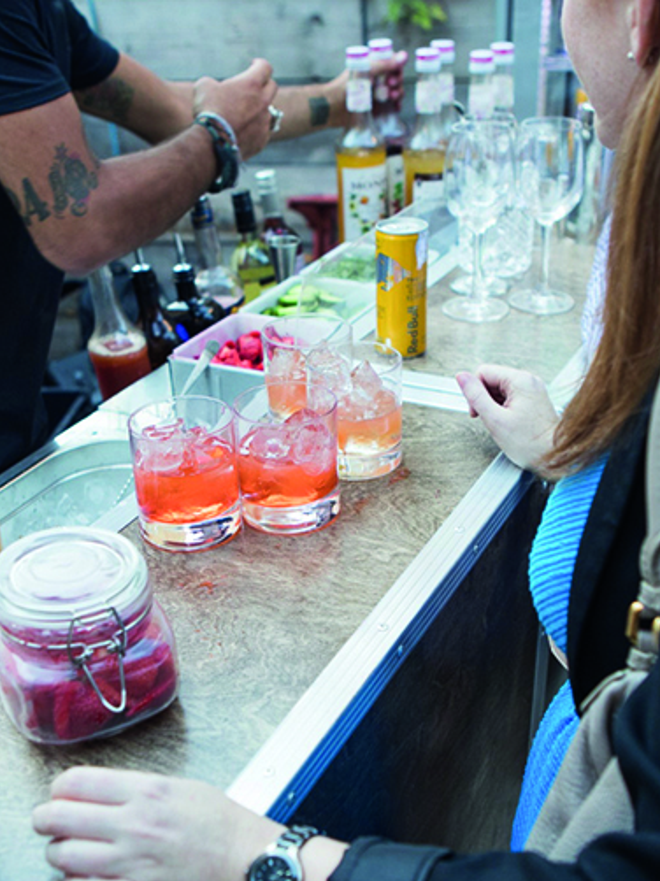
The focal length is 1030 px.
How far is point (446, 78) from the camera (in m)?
2.19
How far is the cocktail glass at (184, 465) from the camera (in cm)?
124.0
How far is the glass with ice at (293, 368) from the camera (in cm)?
138.8
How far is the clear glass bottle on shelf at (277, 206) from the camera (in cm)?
236.3
